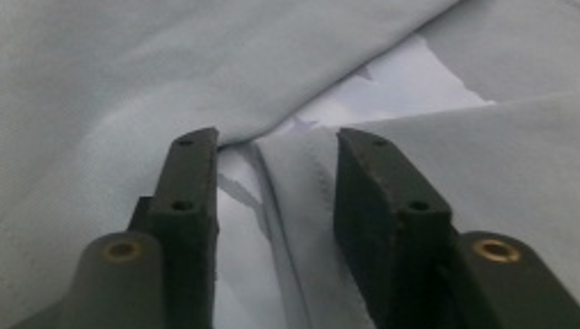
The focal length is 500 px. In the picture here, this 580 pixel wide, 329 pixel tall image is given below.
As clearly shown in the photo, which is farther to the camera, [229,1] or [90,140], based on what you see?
[229,1]

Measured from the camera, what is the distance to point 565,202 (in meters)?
0.131

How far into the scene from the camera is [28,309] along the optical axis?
7.9 centimetres

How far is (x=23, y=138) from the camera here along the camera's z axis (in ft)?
0.286

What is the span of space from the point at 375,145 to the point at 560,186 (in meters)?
0.068

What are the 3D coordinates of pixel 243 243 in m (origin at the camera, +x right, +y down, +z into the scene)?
(-0.011, 0.018, 0.112)

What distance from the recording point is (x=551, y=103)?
146 mm

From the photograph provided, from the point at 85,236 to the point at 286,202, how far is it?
0.140 feet

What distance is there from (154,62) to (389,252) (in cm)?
8.3

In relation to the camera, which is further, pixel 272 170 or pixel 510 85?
pixel 510 85

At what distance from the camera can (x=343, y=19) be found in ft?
0.483

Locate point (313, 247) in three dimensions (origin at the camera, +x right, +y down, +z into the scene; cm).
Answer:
(0.4, 1.6, 10.1)

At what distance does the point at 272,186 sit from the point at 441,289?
4.8 centimetres

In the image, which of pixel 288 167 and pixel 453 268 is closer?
pixel 453 268

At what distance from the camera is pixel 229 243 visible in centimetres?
11.2

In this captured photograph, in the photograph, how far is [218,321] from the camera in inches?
4.10

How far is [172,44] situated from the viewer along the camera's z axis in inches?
5.17
